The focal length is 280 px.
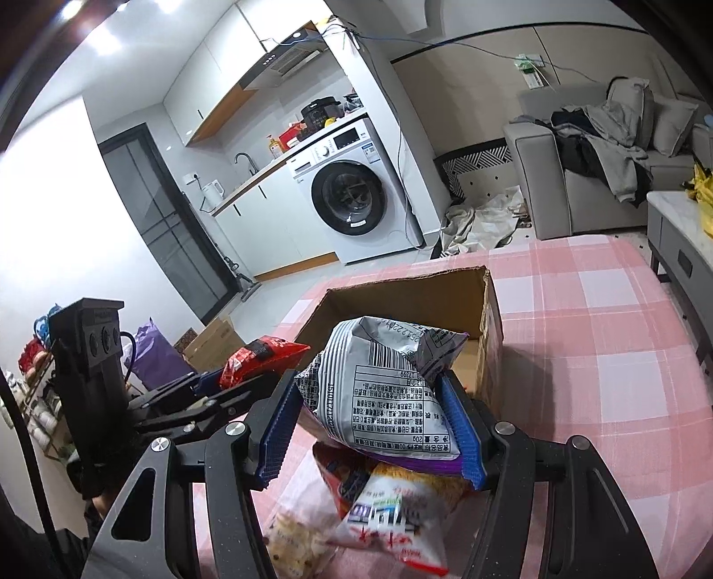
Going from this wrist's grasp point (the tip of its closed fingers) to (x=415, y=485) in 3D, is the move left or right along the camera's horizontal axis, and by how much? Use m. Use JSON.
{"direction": "right", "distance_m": 0.032}

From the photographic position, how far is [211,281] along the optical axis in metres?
2.503

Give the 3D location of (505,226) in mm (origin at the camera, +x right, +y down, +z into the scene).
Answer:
(1034, -618, 1822)

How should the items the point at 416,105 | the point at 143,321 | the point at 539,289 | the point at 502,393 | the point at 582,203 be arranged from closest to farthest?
the point at 502,393, the point at 539,289, the point at 582,203, the point at 143,321, the point at 416,105

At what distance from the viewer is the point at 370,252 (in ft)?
7.808

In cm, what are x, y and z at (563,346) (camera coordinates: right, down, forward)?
(23.0, 4.6, 26.2)

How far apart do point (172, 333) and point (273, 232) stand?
1355 millimetres

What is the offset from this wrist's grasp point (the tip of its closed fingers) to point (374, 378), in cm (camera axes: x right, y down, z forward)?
(0.1, -1.0, -3.1)

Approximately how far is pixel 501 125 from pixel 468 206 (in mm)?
796

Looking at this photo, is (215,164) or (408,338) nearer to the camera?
(408,338)

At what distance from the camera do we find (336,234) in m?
2.332

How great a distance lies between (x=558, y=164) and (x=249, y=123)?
2698 millimetres

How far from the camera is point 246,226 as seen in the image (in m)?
2.463

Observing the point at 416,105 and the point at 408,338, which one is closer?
the point at 408,338

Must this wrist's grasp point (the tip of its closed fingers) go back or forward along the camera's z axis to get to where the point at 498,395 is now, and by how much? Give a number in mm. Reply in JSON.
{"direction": "forward", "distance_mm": 99}

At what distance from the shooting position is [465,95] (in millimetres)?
1580

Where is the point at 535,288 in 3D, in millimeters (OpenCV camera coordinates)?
(250, -28, 355)

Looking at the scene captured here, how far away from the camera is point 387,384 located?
9.7 centimetres

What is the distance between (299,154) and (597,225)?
82.61 inches

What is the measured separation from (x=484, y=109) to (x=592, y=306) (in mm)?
2133

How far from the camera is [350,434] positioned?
0.091m

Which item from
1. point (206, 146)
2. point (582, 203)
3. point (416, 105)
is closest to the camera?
point (582, 203)

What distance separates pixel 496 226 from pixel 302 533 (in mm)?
2156

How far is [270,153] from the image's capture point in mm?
2279

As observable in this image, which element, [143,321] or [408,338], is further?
[143,321]

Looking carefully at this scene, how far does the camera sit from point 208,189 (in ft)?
7.428

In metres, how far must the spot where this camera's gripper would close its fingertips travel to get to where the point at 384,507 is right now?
0.098
